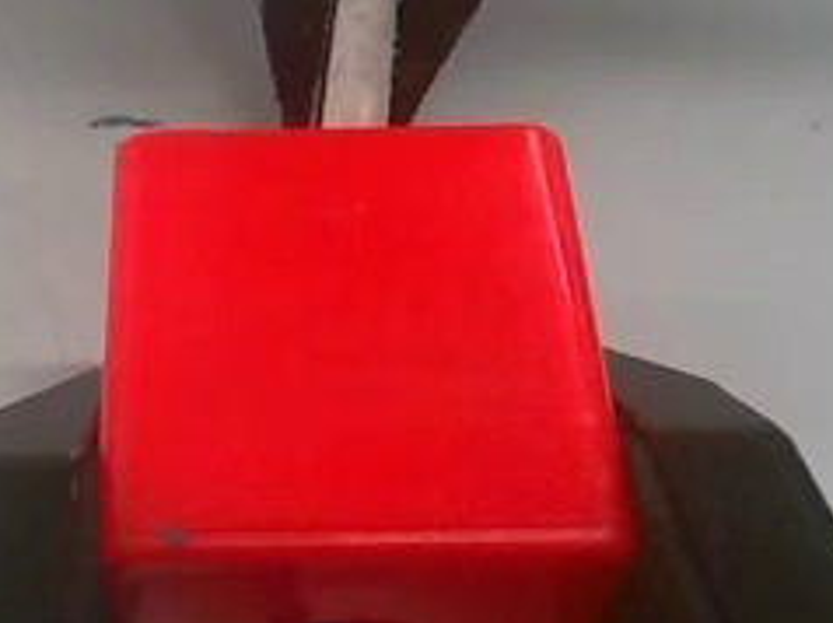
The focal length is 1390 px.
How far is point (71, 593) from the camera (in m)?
0.067
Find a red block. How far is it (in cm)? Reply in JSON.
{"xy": [362, 442], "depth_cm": 7.6}
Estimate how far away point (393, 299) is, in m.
0.081
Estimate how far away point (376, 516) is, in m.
0.073
